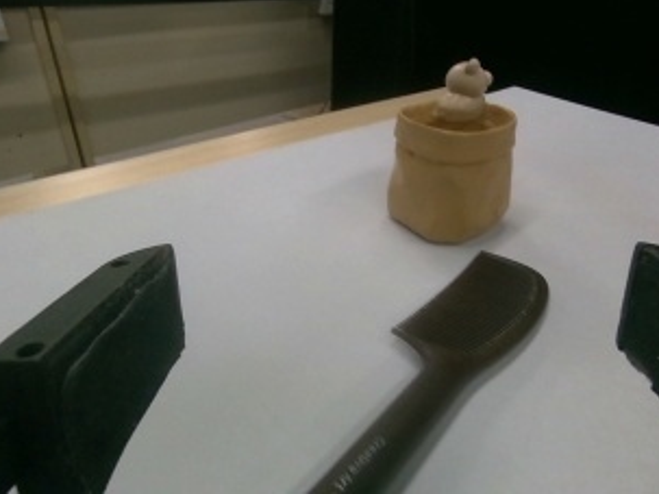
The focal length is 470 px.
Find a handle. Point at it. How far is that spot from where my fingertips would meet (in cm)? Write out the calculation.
Where the fingertips would meet: pixel (390, 264), depth ~ 11.4 cm
Handle: pixel (375, 460), depth ~ 15.9 cm
Forward = object depth - fingertip depth = 15.9 - 11.4 = 4.5 cm
Right of the fingertips ~ -0.1 cm
Down from the fingertips ~ 6.9 cm
Straight-line distance = sqrt(forward**2 + right**2 + down**2) = sqrt(4.5**2 + (-0.1)**2 + 6.9**2) = 8.2 cm
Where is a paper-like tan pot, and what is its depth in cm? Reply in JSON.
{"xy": [453, 159], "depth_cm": 27.5}
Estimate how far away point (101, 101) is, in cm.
133.6
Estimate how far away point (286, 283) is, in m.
0.268
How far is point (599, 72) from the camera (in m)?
0.823
